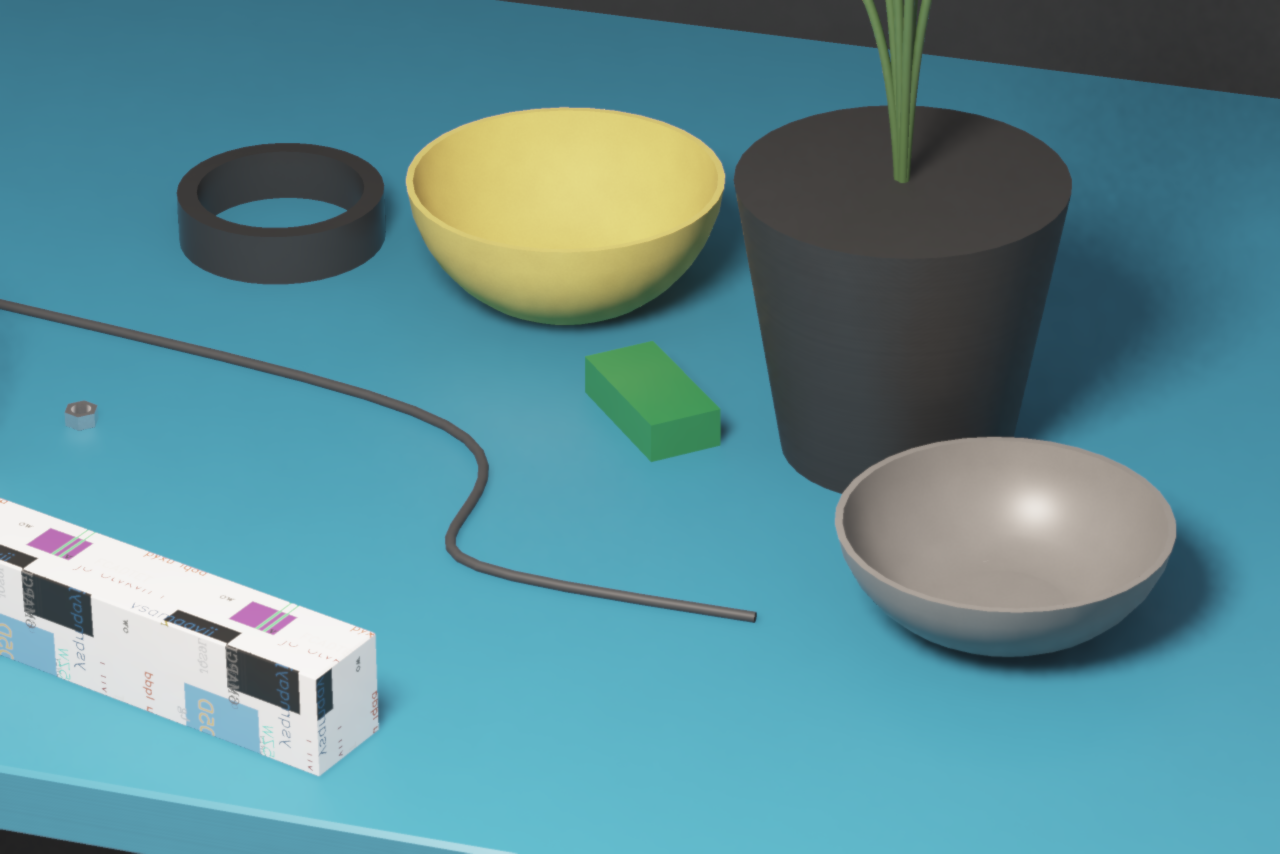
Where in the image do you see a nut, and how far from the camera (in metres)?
(81,415), 2.083 metres

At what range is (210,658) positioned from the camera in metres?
1.862

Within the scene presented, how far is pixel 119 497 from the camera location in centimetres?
203.7

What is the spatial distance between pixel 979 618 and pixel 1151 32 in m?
0.562

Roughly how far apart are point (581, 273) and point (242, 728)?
32.8 cm

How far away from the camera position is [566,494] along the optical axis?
203.8 cm

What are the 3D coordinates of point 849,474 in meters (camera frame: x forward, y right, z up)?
(2.029, 0.087, -0.020)

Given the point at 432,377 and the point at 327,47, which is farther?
the point at 327,47

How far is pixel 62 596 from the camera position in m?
1.894

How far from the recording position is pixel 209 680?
6.126 feet

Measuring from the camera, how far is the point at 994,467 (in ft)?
6.541

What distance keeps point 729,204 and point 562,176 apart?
86 millimetres

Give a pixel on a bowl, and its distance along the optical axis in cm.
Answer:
(1004,542), 198.8 cm

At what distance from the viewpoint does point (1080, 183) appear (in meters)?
2.284

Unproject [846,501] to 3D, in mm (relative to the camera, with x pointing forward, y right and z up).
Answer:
(1949, 82, -30)

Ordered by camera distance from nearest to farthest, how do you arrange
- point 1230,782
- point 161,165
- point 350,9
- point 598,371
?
1. point 1230,782
2. point 598,371
3. point 161,165
4. point 350,9

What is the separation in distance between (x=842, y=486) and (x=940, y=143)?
0.149m

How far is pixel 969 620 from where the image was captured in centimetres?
188.3

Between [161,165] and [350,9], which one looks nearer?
[161,165]
